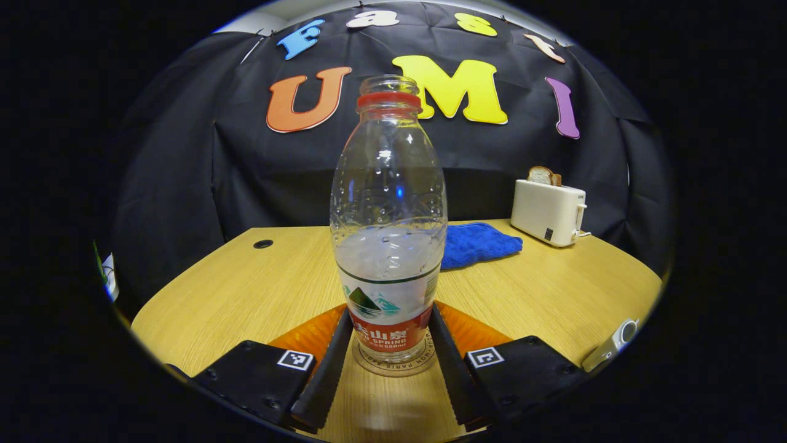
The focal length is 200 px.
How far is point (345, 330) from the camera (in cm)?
10.6
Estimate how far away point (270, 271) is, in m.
0.28
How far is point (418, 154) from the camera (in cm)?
8.2
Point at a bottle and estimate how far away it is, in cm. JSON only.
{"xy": [389, 217], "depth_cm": 8.2}
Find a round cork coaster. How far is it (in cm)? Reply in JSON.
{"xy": [389, 370], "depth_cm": 12.5}
